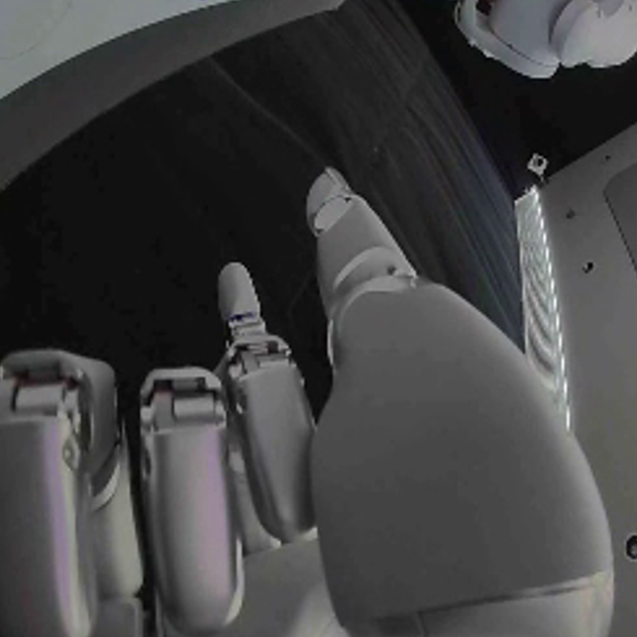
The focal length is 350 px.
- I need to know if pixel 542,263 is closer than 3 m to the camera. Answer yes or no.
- yes
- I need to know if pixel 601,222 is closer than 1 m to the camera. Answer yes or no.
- no
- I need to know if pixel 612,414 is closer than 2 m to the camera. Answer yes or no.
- yes
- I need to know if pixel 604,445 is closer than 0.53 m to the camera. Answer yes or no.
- no
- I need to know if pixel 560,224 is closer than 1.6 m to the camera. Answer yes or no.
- no
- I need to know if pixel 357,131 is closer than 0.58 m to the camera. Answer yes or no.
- no
